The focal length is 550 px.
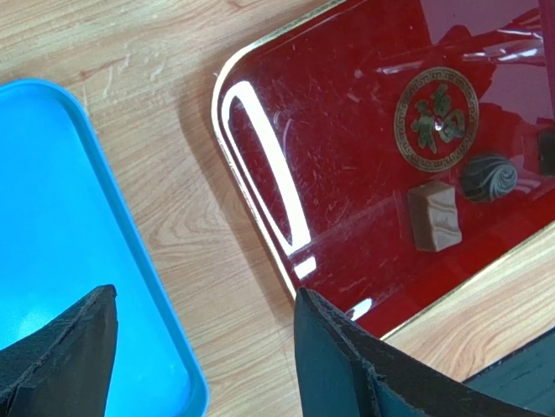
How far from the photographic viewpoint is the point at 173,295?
0.265m

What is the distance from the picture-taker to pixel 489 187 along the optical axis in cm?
31.4

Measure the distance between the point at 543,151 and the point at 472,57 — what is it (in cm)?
7.5

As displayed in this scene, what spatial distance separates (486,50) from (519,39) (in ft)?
0.075

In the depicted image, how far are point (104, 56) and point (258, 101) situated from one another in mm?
74

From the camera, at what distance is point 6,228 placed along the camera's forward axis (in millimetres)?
224

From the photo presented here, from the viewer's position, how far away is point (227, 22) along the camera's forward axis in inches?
10.00

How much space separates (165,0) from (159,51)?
0.022 m

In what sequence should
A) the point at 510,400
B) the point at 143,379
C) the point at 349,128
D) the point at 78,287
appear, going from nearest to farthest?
1. the point at 78,287
2. the point at 143,379
3. the point at 349,128
4. the point at 510,400

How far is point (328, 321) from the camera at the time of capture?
0.381 feet

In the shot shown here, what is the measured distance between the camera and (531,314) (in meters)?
0.372

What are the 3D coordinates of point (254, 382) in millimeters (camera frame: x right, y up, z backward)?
(-13, -95, -293)

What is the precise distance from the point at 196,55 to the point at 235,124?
3.6cm

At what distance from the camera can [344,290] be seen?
0.303m

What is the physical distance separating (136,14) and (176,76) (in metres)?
0.031

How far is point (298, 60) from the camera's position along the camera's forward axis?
270 mm

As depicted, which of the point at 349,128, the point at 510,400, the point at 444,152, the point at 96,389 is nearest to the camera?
the point at 96,389

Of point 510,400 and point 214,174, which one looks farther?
point 510,400

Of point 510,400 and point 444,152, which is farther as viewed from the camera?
point 510,400

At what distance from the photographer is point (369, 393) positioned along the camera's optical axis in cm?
8.4

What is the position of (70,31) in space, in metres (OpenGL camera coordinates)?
(-0.088, 0.075, -0.225)

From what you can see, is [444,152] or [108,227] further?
[444,152]

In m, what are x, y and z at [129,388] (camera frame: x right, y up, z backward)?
(-0.074, -0.090, -0.260)
